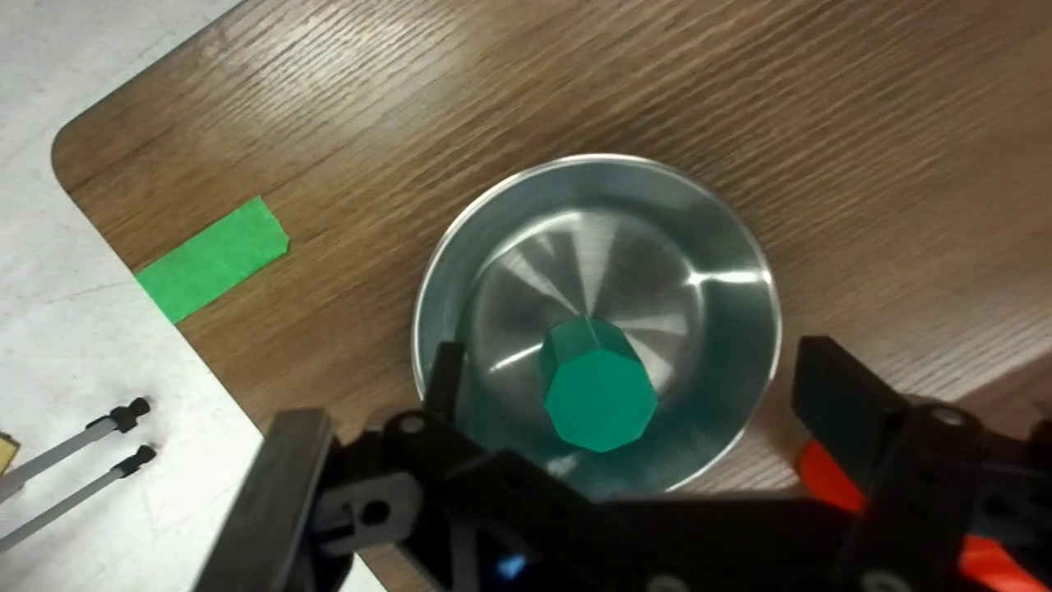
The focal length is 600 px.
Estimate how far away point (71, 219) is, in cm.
88.1
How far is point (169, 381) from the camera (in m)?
0.94
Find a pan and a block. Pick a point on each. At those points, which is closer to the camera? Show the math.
Pan: pixel (574, 247), depth ≈ 23.2 cm
Block: pixel (601, 401), depth ≈ 19.5 cm
Compare the depths: 19.5 < 23.2
Closer to the camera: block
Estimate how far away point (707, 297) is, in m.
0.23
